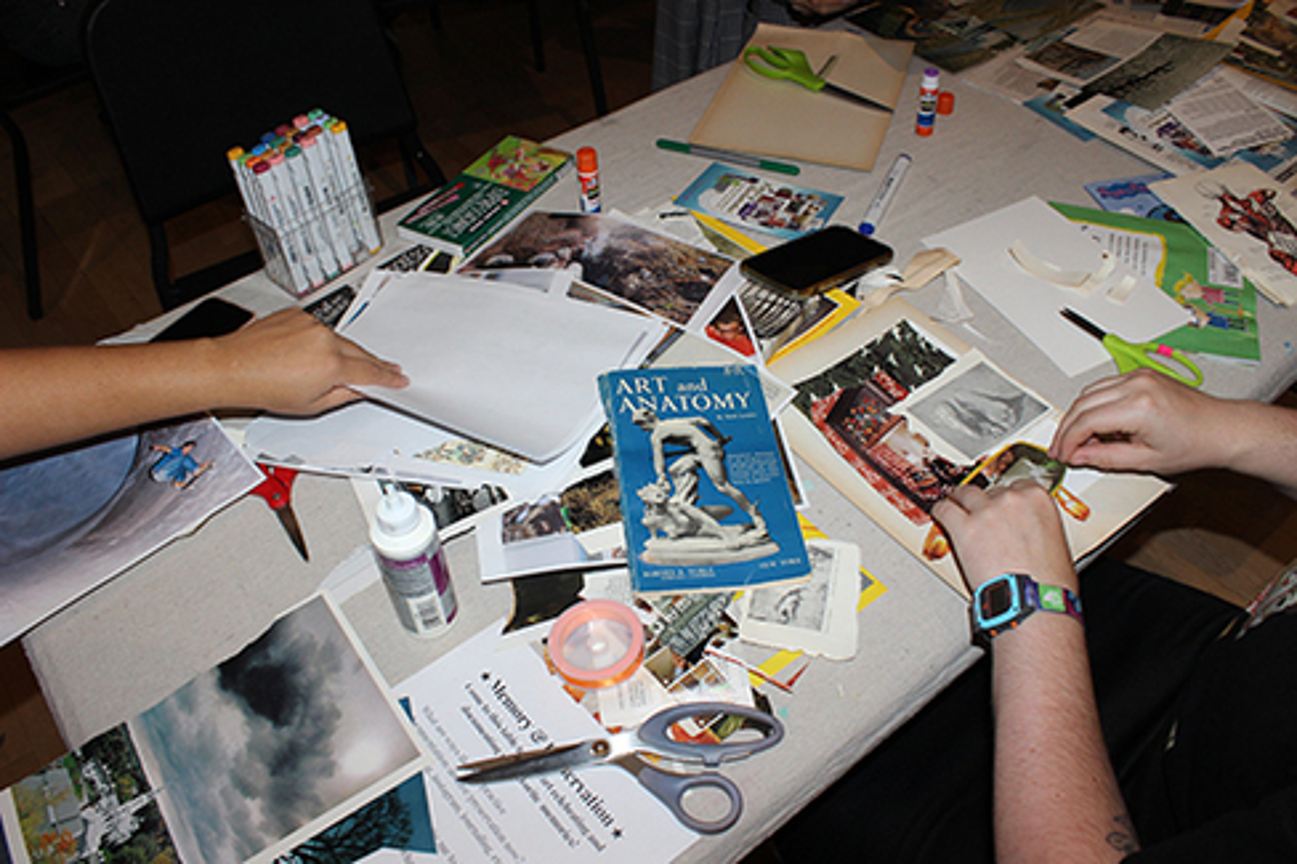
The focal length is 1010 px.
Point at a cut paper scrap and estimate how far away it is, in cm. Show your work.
Pixel: (1045, 293)
Endpoints: (950, 229), (1154, 338)
Span in pixels = sqrt((1154 - 950)**2 + (338 - 229)**2) = 231 px
Actual span ~ 19.8 cm
Depth = focal length * actual span / span in pixels = 1010 * 19.8 / 231 = 86.6 cm
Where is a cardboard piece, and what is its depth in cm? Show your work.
Pixel: (803, 107)
Endpoints: (689, 136), (904, 75)
Span in pixels = sqrt((904 - 689)**2 + (136 - 75)**2) = 223 px
Actual span ~ 22.8 cm
Depth = focal length * actual span / span in pixels = 1010 * 22.8 / 223 = 103.3 cm
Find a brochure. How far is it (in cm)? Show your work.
Pixel: (758, 203)
Endpoints: (681, 192), (833, 214)
Span in pixels = sqrt((833 - 681)**2 + (214 - 192)**2) = 154 px
Actual span ~ 14.1 cm
Depth = focal length * actual span / span in pixels = 1010 * 14.1 / 154 = 92.5 cm
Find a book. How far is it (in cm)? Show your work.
Pixel: (700, 479)
Endpoints: (657, 370), (740, 588)
Span in pixels = sqrt((740 - 657)**2 + (588 - 370)**2) = 233 px
Actual span ~ 16.2 cm
Depth = focal length * actual span / span in pixels = 1010 * 16.2 / 233 = 70.2 cm
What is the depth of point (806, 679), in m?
0.638
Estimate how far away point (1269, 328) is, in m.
0.845
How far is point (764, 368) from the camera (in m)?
0.794
